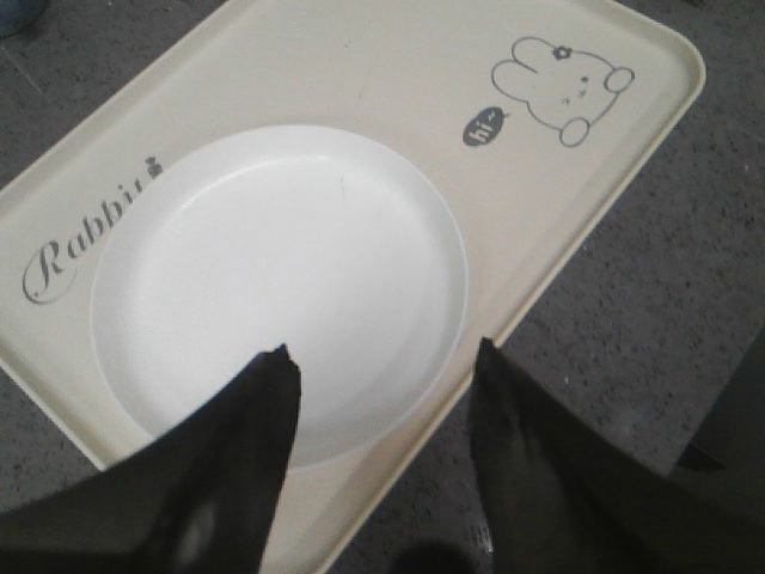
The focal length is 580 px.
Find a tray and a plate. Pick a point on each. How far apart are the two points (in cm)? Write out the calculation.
Tray: pixel (530, 107), depth ≈ 34.1 cm
Plate: pixel (304, 238), depth ≈ 31.5 cm
Gap across the image ≈ 14.9 cm
Depth gap = 34.1 - 31.5 = 2.6 cm
Straight-line distance = sqrt(gap across the image^2 + depth gap^2) = sqrt(14.9^2 + 2.6^2) = 15.1 cm
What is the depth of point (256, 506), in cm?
9.6
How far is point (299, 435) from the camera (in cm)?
27.3
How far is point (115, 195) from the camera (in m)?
0.33
